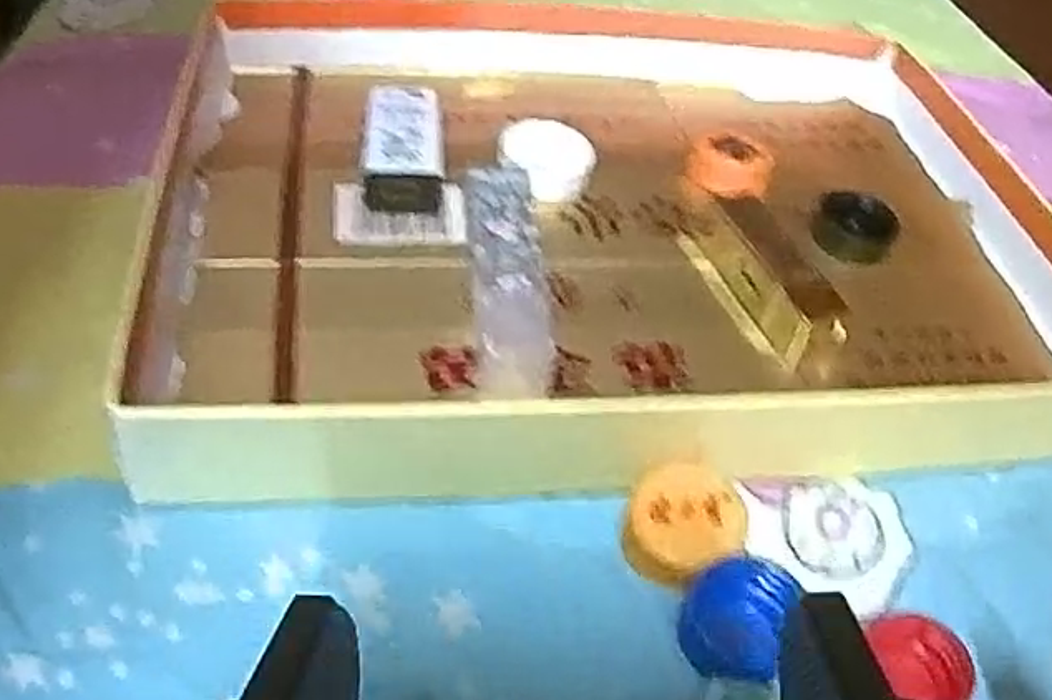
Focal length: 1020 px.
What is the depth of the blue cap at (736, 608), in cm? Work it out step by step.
True size ≈ 2.8 cm
Endpoints: (715, 678), (753, 558)
Size in pixels = sqrt((753 - 715)^2 + (678 - 558)^2) = 126 px
Depth = focal length * true size / size in pixels = 1020 * 2.8 / 126 = 22.7 cm
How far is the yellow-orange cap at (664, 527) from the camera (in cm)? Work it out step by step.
True size ≈ 3.1 cm
Endpoints: (625, 551), (734, 485)
Size in pixels = sqrt((734 - 625)^2 + (551 - 485)^2) = 127 px
Depth = focal length * true size / size in pixels = 1020 * 3.1 / 127 = 24.9 cm
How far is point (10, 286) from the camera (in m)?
0.271
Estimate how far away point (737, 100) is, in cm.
42.6
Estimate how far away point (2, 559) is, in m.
0.205
